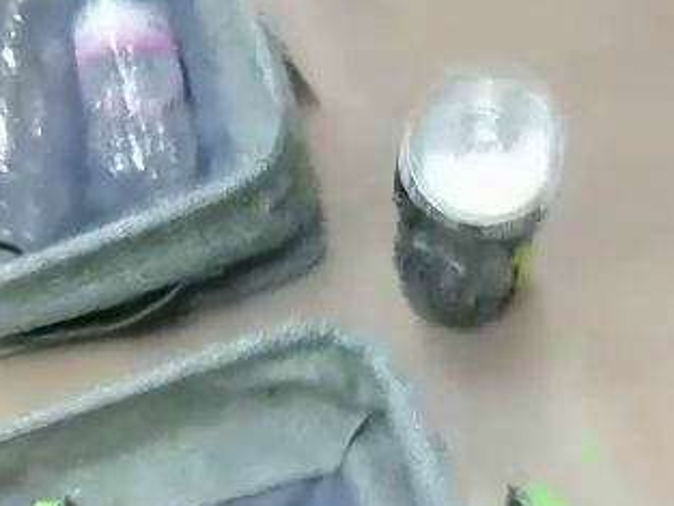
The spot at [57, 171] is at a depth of 36.0 cm.
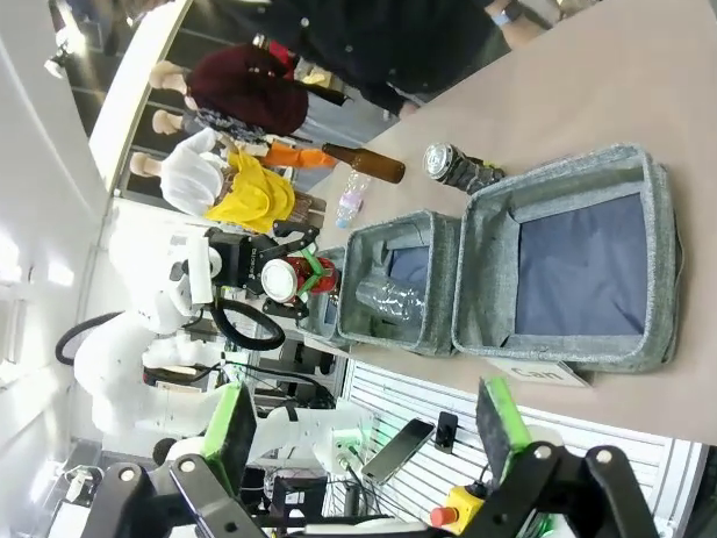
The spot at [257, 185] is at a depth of 254.9 cm.
